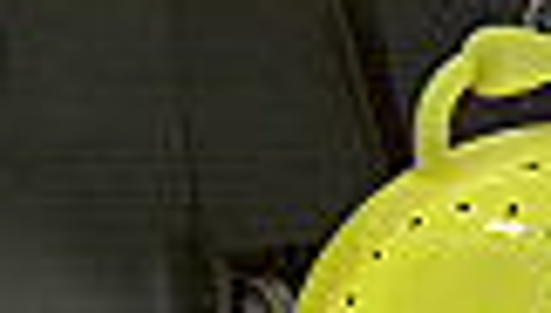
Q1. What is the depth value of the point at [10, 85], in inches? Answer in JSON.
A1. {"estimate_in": 16.0}

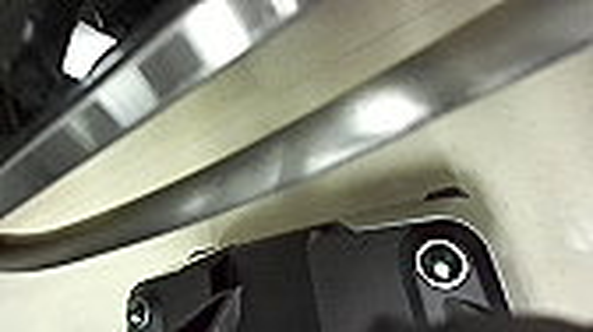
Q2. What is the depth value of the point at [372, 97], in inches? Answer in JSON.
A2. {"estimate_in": 7.8}

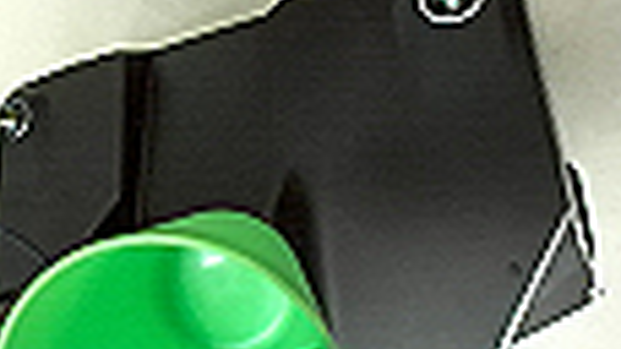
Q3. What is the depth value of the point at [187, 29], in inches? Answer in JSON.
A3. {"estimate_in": 33.8}

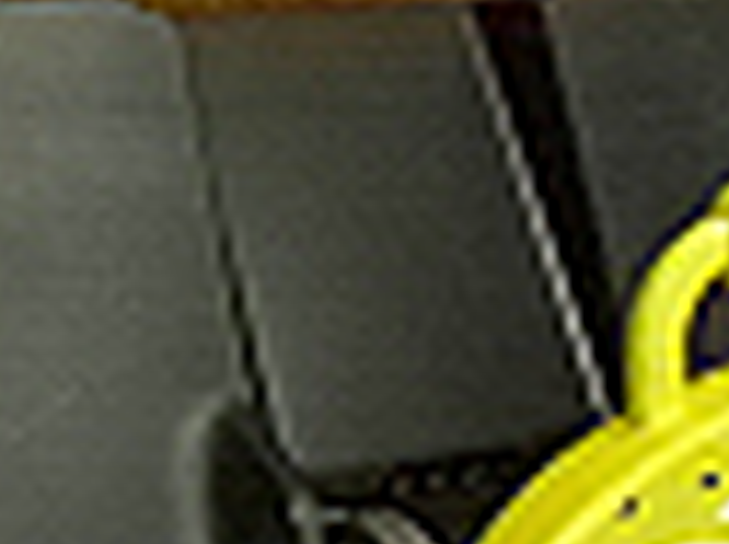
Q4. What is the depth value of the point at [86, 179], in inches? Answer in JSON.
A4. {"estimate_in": 17.3}

